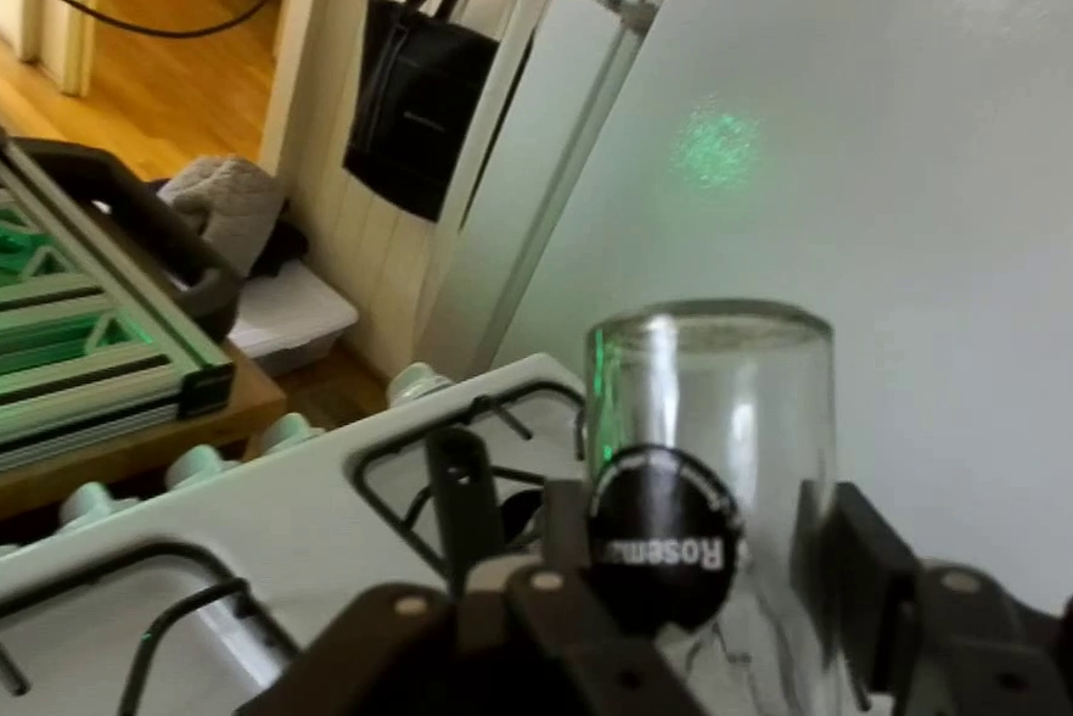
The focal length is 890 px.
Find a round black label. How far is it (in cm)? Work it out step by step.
Location: (662, 503)
Endpoints: (665, 447), (665, 622)
Size in the image = 622 − 447 = 175 px
Physical size ≈ 2.9 cm
Depth = focal length × physical size ÷ size in the image = 890 × 2.9 ÷ 175 = 14.7 cm
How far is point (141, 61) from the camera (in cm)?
265.7
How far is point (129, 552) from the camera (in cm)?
43.9
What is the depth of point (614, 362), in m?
0.154
